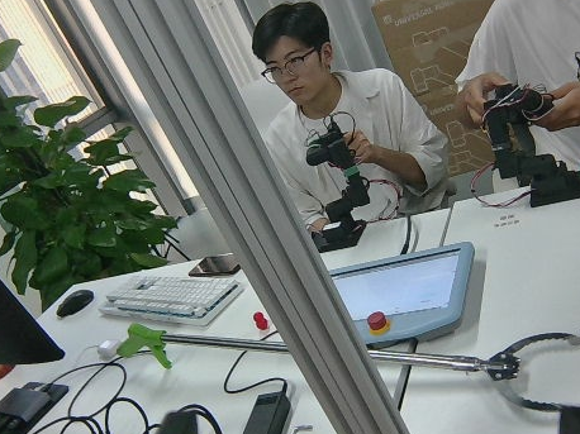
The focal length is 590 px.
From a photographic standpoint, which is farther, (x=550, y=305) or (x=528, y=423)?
(x=550, y=305)

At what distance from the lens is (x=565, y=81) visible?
46.25 inches

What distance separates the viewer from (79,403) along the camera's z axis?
48.10 inches

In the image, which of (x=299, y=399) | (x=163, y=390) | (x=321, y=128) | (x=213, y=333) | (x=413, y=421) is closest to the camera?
(x=413, y=421)

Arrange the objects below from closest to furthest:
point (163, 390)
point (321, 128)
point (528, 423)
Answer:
point (528, 423), point (163, 390), point (321, 128)

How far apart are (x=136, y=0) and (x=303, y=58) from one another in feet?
3.54

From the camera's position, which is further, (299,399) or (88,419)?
(88,419)

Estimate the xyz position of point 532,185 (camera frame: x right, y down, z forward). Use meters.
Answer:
(0.424, -0.055, 1.004)

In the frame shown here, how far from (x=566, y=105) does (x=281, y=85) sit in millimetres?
715

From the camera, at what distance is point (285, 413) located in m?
0.90

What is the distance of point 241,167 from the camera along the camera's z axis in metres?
0.46

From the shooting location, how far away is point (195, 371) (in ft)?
3.77

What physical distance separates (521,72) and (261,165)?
38.36 inches

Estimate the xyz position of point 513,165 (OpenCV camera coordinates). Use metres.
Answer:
(0.394, -0.092, 1.015)

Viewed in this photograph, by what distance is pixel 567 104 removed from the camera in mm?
1015

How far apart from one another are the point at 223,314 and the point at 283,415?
1.448 feet

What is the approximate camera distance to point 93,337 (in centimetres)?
147.4

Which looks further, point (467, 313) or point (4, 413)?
point (4, 413)

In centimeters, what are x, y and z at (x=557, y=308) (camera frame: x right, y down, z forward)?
(35.9, 12.3, 77.0)

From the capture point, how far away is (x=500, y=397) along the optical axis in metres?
0.71

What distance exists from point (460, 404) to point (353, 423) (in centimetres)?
23.1

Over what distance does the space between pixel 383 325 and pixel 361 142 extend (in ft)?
1.65

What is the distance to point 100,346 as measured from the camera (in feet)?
4.50
